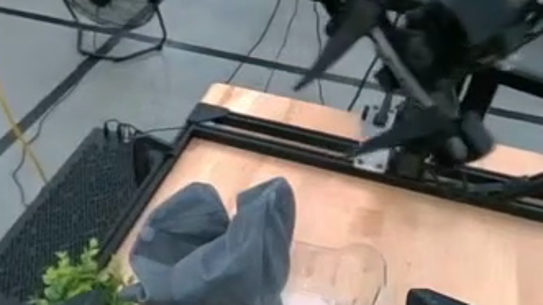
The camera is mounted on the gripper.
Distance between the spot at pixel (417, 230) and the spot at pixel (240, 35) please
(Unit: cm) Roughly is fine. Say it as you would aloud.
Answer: two hundred fifty centimetres
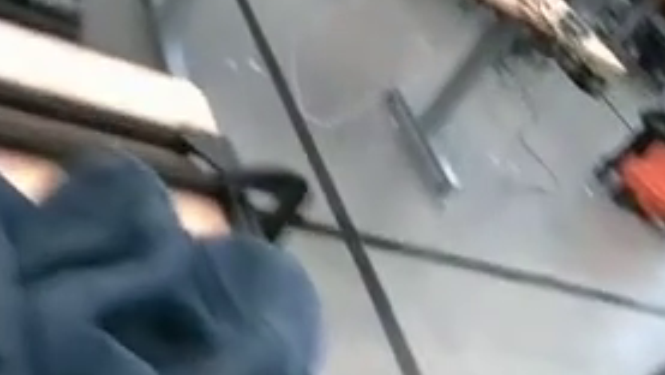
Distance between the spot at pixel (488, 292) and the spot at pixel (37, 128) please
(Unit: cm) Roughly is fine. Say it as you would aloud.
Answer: two hundred twenty-eight centimetres
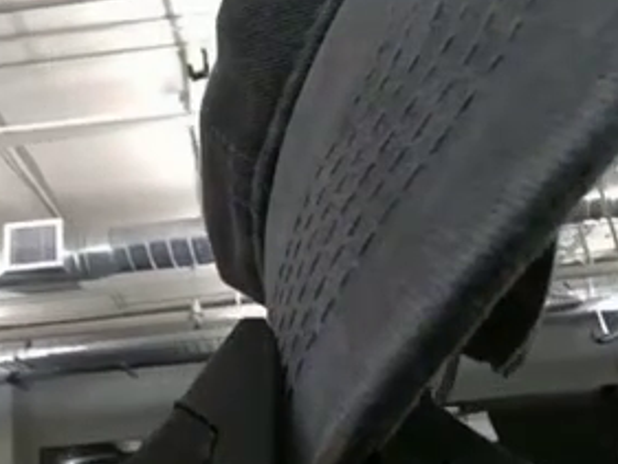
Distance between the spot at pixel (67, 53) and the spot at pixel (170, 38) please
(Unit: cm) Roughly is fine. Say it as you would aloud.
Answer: forty-two centimetres
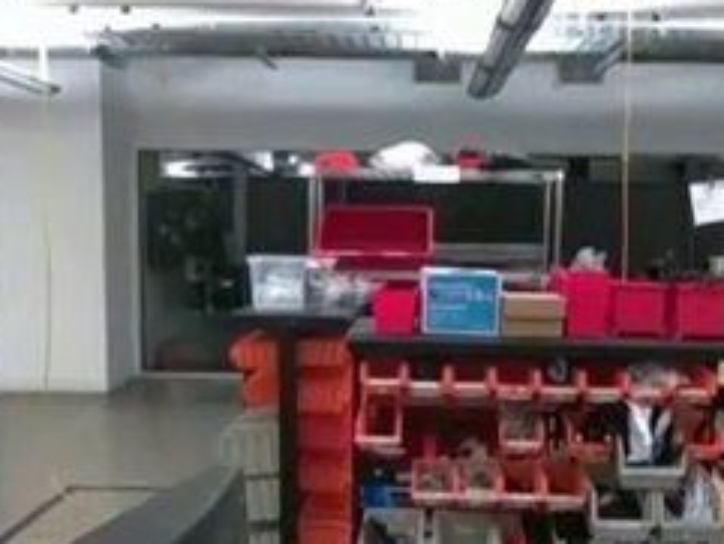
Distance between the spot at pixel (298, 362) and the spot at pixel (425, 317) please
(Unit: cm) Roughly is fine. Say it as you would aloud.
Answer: fifty-four centimetres
